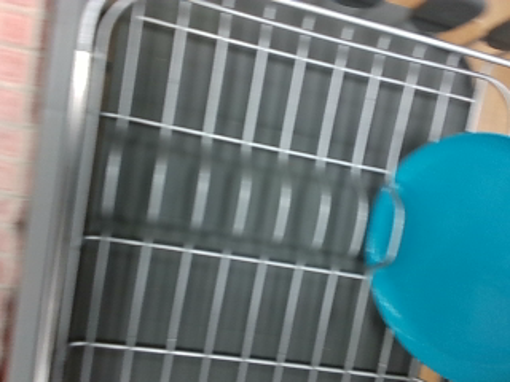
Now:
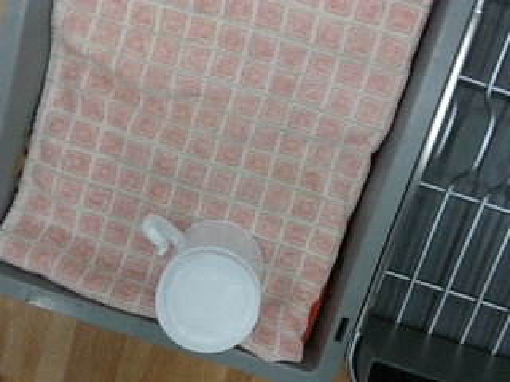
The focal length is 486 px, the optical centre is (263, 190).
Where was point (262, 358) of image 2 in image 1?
out of view
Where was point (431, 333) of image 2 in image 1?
out of view
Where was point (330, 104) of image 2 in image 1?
out of view
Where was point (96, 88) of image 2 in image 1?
out of view
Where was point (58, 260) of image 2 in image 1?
out of view
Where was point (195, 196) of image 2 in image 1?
out of view
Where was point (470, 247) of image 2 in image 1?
[191, 297]
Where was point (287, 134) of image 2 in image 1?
out of view
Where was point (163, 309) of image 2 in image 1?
out of view
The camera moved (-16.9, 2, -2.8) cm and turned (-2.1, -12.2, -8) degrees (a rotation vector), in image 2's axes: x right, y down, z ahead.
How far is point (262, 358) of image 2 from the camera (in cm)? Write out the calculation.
In image 1: out of view, so can't triangulate
Depth ~ 36.9 cm
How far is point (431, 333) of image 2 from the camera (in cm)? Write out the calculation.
In image 1: out of view, so can't triangulate
Depth ~ 43.9 cm
